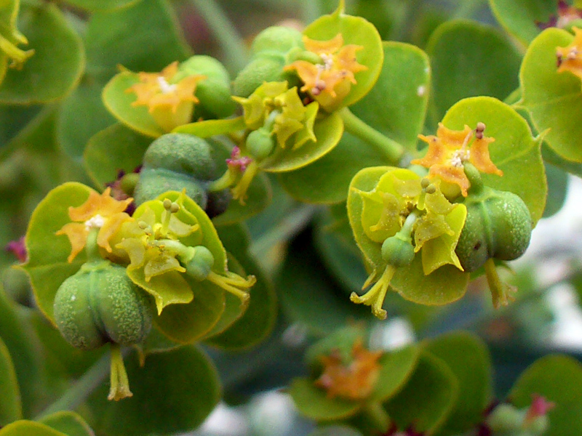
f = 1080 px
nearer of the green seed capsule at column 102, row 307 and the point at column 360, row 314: the green seed capsule at column 102, row 307
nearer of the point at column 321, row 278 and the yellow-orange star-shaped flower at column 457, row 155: the yellow-orange star-shaped flower at column 457, row 155
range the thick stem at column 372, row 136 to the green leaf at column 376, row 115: 4mm
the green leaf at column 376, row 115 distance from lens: 68mm
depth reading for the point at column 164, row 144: 61mm
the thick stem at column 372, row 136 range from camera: 65mm
